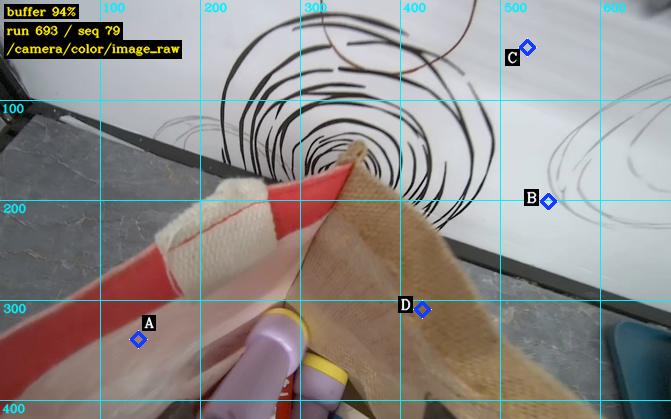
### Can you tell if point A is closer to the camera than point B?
yes

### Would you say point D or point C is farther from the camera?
point C

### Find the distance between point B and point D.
13.0in

